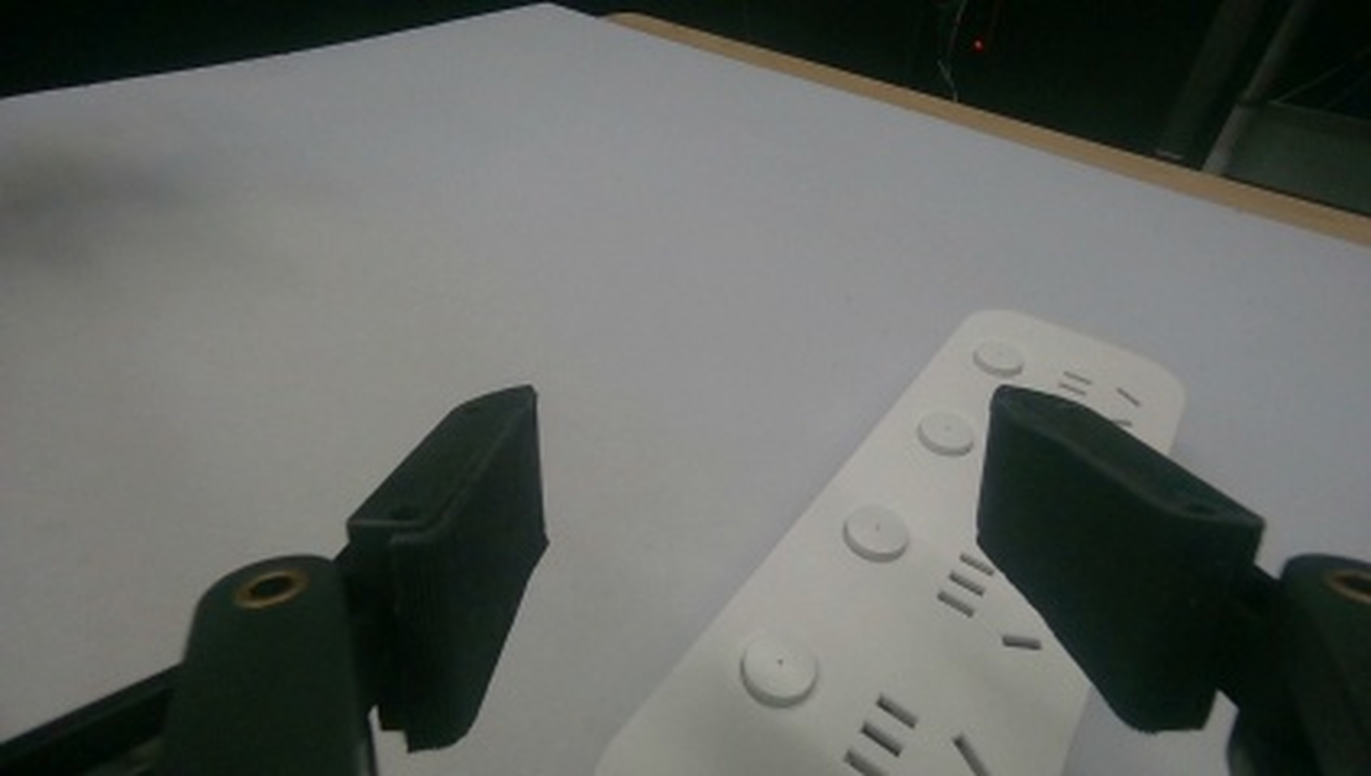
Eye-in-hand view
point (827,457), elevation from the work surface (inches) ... 0.0
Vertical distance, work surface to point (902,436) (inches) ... 1.2
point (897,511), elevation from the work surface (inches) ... 1.3
